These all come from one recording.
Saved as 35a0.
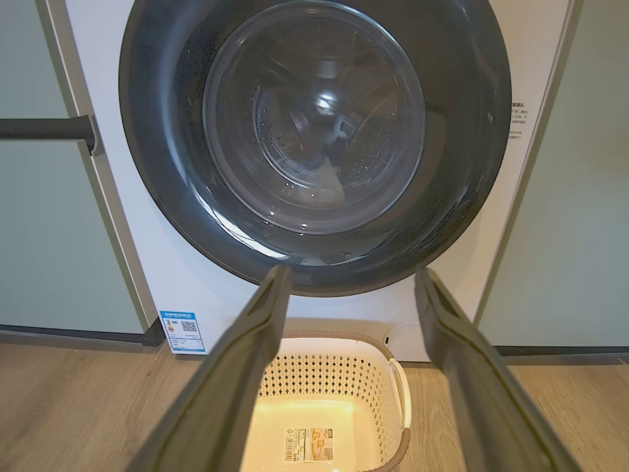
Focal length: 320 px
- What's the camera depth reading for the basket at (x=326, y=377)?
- 0.599 m
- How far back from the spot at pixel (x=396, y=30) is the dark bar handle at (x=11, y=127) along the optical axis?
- 0.136 m
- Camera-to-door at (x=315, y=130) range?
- 0.448 m
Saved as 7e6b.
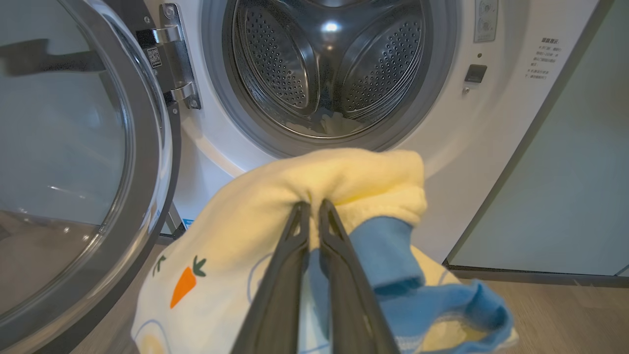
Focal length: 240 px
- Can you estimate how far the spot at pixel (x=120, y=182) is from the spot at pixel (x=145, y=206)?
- 0.067 m
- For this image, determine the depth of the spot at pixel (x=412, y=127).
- 0.360 m
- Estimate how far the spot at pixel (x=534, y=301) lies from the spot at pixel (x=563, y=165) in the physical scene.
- 0.412 m
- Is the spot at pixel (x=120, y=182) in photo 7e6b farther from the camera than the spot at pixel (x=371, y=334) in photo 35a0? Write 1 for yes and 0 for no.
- 0
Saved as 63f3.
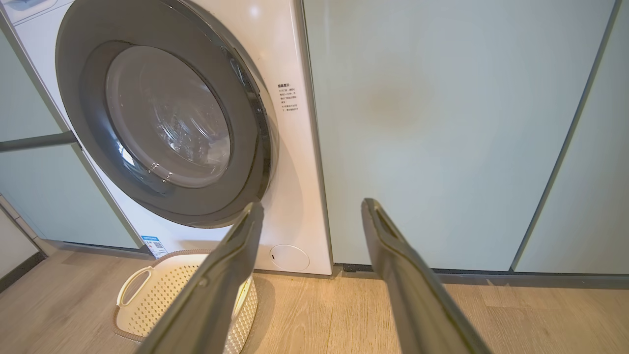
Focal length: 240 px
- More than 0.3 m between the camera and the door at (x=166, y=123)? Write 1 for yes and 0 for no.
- 1
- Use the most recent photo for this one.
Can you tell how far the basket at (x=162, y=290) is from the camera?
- 0.630 m
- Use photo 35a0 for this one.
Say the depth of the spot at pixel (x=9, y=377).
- 0.723 m
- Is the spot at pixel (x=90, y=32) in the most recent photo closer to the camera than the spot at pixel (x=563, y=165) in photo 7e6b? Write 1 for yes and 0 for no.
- 0
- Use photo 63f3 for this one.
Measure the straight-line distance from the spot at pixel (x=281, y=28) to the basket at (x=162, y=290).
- 0.692 m
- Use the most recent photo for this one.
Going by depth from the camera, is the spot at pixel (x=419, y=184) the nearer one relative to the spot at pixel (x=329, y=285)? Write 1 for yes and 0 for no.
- 1
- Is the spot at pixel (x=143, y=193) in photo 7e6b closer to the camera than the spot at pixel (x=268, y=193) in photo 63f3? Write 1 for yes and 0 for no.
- 1
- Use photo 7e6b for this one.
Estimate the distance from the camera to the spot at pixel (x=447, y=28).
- 0.275 m
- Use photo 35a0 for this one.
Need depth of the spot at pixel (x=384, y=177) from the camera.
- 0.449 m
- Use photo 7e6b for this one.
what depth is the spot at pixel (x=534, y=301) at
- 0.555 m
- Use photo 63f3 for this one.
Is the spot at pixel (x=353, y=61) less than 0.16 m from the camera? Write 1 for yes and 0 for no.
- 0
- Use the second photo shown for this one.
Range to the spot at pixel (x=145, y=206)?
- 0.241 m
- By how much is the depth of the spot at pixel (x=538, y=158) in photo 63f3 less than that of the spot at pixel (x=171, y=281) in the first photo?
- 0.190 m
